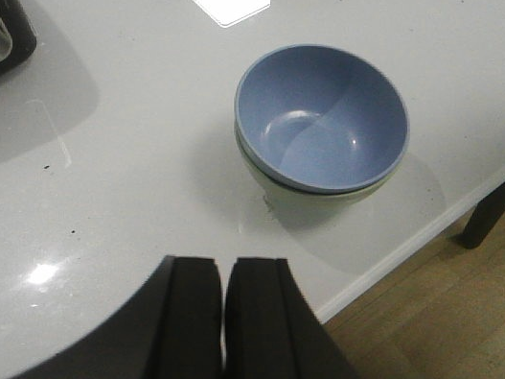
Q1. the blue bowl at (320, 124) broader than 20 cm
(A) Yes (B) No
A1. (B) No

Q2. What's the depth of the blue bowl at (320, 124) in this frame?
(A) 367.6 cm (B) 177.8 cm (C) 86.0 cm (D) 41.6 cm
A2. (D) 41.6 cm

